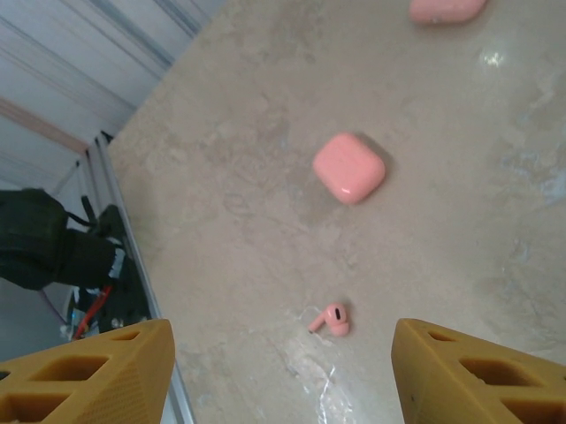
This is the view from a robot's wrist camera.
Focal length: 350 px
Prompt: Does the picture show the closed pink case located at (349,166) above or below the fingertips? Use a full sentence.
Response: The closed pink case located at (349,166) appears above the fingertips in the picture.

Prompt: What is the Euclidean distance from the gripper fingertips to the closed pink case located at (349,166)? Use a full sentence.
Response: The Euclidean distance from the gripper fingertips to the closed pink case located at (349,166) is 19.3 centimetres.

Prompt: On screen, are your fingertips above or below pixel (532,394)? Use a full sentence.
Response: In the photo, the fingertips are above pixel (532,394).

